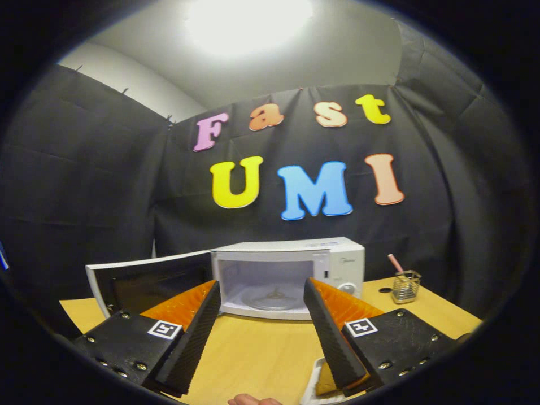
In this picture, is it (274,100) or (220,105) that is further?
(220,105)

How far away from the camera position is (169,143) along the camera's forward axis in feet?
3.925

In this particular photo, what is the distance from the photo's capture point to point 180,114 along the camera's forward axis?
5.962ft

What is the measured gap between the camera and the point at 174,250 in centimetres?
100.5

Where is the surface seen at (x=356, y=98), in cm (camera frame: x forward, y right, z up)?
(87.7, 53.7, 74.6)

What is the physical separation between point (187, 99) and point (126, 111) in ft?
4.669

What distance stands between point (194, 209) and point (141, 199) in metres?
0.383

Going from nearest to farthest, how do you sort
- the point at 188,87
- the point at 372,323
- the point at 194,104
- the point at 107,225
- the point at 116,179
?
the point at 372,323 → the point at 107,225 → the point at 116,179 → the point at 188,87 → the point at 194,104

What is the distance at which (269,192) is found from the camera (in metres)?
0.912

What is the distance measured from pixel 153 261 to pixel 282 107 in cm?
112.3

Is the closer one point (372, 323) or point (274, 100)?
point (372, 323)

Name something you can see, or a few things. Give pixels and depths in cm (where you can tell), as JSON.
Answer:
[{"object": "white box-shaped microwave", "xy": [342, 262], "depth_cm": 34.9}, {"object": "round glass turntable", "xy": [271, 297]}, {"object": "pink stick", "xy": [395, 263], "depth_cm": 45.9}, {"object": "small wire-mesh holder", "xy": [406, 286]}, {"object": "pale wooden desk", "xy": [257, 349]}, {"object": "small white tray", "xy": [317, 380]}]

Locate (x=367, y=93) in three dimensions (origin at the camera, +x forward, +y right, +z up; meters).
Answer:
(0.860, 0.630, 0.808)

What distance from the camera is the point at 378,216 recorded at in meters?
0.734

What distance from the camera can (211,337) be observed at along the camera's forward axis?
1.062ft

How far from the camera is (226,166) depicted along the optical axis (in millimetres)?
1021

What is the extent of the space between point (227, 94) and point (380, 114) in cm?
210.0

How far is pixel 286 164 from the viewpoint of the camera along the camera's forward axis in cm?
91.4
